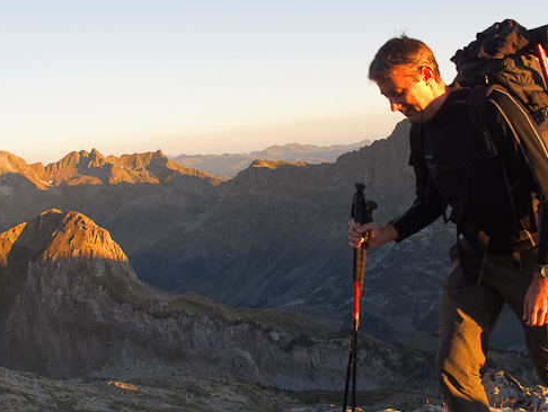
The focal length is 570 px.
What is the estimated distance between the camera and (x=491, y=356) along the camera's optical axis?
253 feet

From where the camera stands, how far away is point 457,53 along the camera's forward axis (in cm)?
546

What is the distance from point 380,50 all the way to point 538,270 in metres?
2.27

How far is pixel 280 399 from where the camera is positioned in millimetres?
59611

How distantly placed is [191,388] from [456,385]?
173 feet

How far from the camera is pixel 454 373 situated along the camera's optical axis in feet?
17.1

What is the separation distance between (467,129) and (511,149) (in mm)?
418

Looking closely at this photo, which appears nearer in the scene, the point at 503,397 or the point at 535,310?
the point at 535,310

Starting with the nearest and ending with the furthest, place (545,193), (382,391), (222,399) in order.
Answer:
(545,193) → (222,399) → (382,391)

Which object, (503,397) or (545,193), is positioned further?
(503,397)

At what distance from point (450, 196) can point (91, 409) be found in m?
41.0

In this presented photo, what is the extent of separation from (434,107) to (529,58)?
899 millimetres

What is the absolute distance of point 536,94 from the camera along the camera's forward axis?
4.70 m

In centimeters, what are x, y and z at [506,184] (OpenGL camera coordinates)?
(194, 18, -470)

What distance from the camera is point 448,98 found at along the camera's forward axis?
197 inches

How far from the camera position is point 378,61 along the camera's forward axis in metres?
4.94

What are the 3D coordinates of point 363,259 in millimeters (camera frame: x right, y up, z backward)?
(979, -579, -6138)

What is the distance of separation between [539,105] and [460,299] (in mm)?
1870

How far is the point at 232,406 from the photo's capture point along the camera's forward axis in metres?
52.1

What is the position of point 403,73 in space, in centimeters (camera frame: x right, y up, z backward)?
(110, 111, -488)

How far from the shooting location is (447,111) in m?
4.97

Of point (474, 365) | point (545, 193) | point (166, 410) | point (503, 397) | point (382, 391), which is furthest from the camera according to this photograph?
point (382, 391)

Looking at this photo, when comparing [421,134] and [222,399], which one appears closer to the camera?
[421,134]
